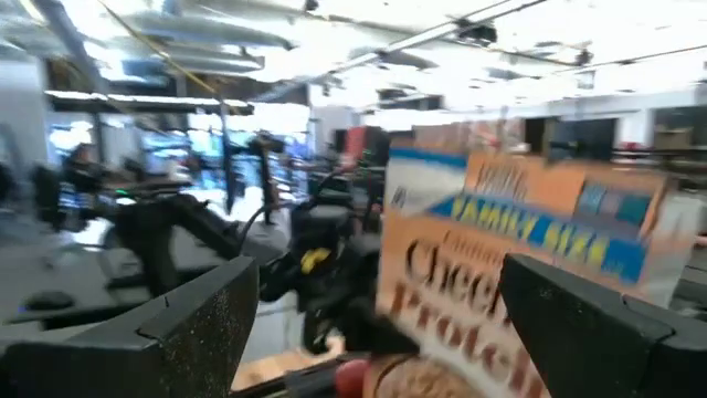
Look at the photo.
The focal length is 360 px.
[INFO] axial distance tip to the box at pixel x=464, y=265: 15 centimetres
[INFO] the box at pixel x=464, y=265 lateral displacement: 8 centimetres to the right
